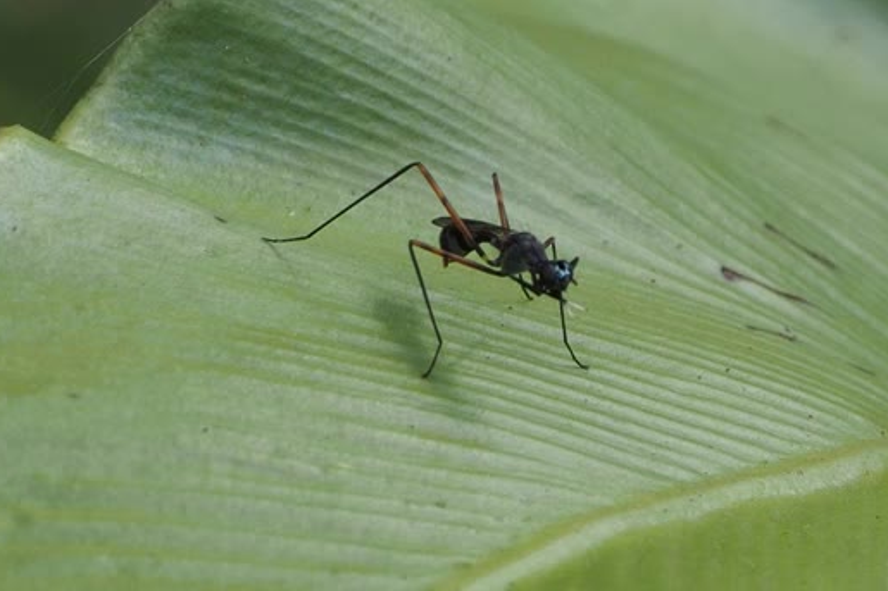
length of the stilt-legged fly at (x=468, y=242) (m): 0.018
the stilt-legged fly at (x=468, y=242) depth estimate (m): 0.114
